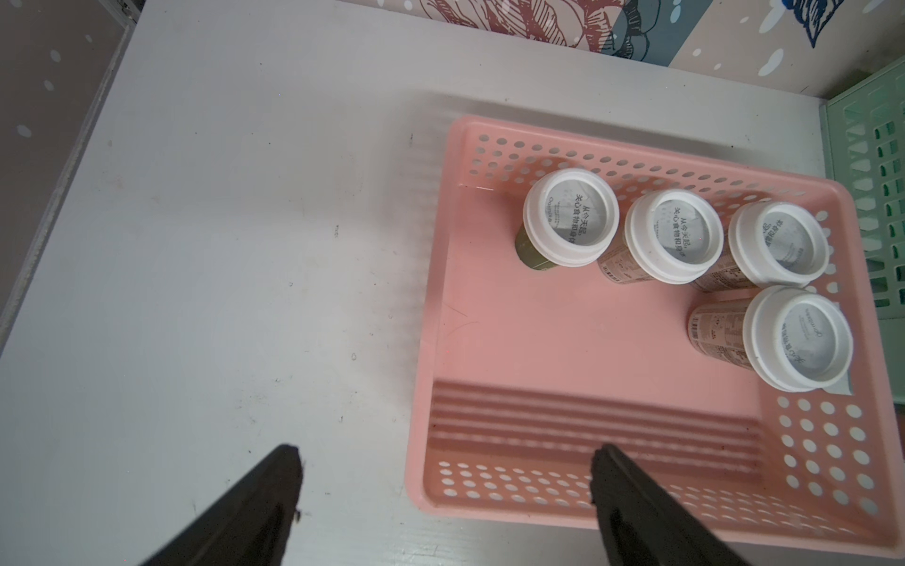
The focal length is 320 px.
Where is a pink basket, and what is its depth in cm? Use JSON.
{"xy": [561, 364], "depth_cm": 29.2}
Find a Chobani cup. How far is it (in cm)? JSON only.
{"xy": [784, 333], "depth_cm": 23.6}
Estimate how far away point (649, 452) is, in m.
0.283
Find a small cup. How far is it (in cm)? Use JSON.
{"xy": [667, 248], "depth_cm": 24.7}
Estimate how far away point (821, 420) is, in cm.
25.3
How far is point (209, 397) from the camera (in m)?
0.261
